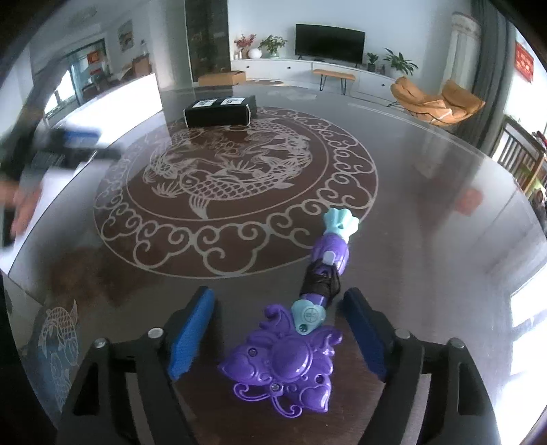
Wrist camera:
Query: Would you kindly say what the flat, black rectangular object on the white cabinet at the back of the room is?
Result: It looks like a television or monitor screen.
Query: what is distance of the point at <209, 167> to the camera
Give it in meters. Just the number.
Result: 0.195
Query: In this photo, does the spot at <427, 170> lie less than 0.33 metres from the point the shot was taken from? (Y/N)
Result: Y.
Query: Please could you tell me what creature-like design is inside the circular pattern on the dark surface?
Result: A scaly fish or dragon-like creature
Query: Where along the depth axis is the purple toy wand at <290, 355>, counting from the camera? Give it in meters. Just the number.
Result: 0.075
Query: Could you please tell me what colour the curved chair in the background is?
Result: The curved chair is an orange-tan colour.
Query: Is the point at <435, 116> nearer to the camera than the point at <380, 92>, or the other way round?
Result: point at <435, 116>
